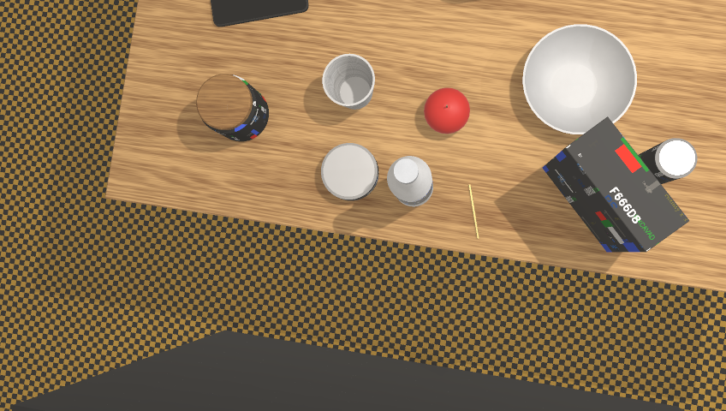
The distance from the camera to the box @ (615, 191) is 0.922 m.
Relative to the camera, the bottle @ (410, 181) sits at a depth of 0.940 m.
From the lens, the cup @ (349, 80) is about 1.187 m away.
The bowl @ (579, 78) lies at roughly 1.151 m from the camera.
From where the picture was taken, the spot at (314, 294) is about 2.061 m away.
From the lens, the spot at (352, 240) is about 2.059 m away.
